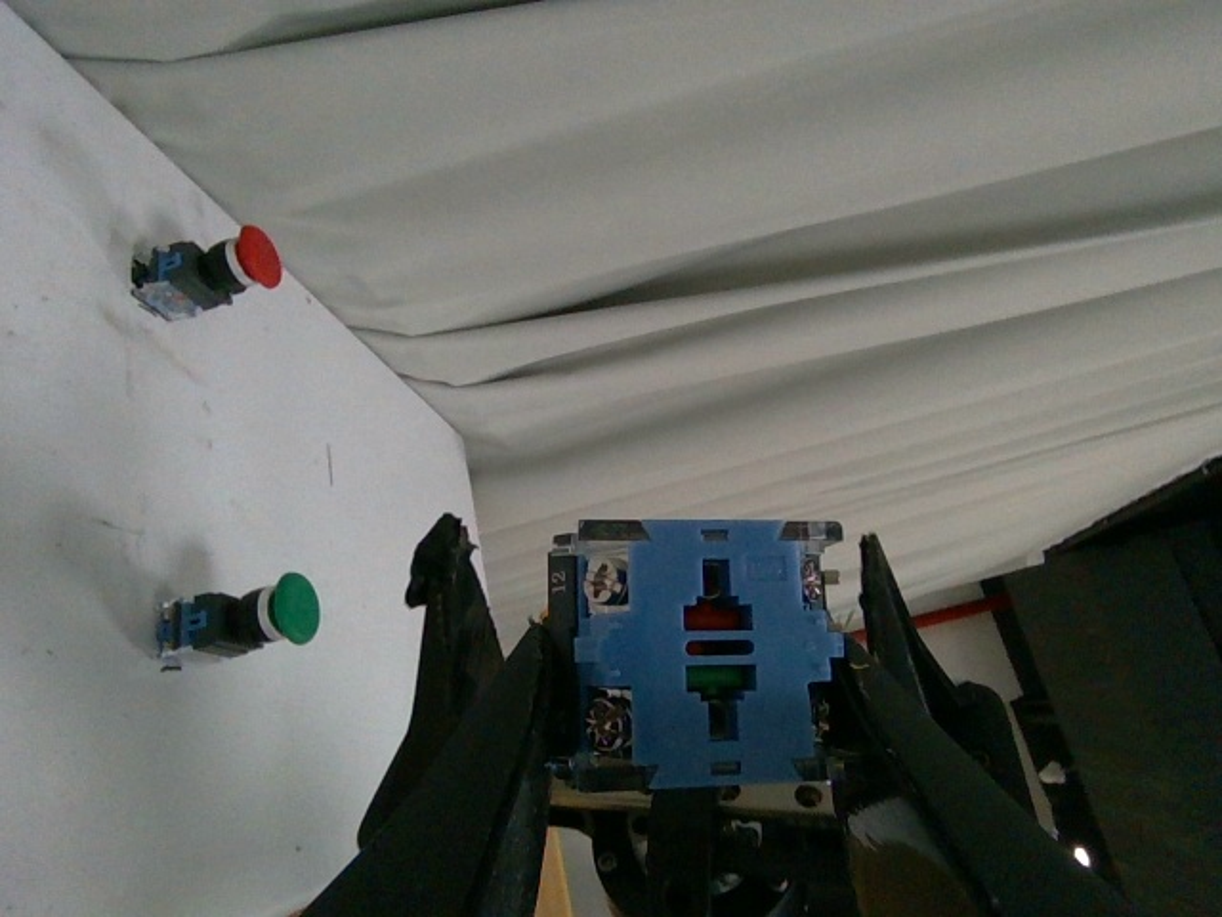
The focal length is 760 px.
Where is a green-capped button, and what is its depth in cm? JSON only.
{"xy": [294, 600], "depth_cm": 39.4}
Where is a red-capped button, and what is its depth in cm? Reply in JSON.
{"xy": [256, 249], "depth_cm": 44.5}
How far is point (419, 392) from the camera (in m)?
0.819
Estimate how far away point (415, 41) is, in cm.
42.5
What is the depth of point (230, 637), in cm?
38.6
